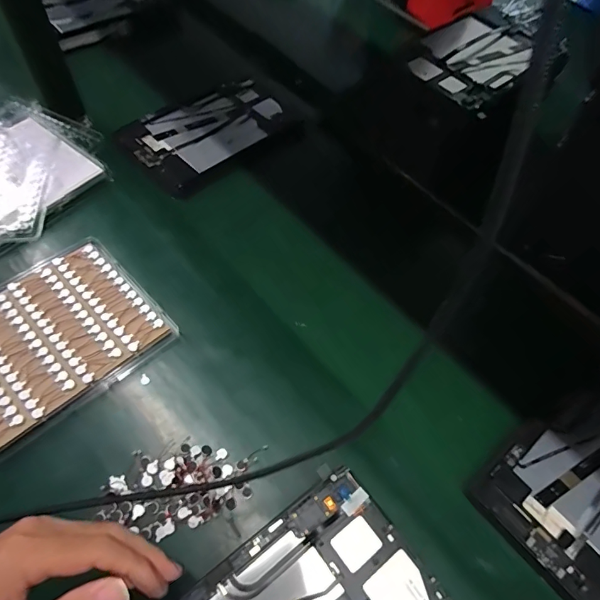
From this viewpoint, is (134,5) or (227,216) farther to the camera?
(134,5)

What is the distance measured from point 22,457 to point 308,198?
20.59 inches

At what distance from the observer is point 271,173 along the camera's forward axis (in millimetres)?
671

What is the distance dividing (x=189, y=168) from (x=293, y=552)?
0.491 meters

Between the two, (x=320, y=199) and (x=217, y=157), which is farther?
(x=320, y=199)

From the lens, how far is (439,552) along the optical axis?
34.6cm

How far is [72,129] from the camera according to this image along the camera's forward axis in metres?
0.600

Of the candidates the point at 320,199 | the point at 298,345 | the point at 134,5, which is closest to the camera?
the point at 298,345

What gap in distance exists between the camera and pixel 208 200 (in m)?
0.584

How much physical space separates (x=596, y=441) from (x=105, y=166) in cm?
65.1

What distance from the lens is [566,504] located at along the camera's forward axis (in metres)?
0.372

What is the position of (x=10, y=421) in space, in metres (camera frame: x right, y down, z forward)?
(-0.262, 0.111, 0.383)

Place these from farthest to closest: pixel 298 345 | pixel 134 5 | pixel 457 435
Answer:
pixel 134 5 > pixel 298 345 > pixel 457 435

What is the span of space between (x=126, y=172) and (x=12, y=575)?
49.4 centimetres

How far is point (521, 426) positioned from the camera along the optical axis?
414 mm

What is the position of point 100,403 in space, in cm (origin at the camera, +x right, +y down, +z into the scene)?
(-19.8, 10.4, 42.0)

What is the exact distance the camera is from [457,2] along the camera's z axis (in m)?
0.905

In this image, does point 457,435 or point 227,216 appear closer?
point 457,435

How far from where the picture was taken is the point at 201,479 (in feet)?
1.243

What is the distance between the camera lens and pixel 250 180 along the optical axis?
607 mm

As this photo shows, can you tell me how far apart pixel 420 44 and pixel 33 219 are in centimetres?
54.3

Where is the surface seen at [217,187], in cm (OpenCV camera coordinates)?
(-11.1, -15.1, 59.3)
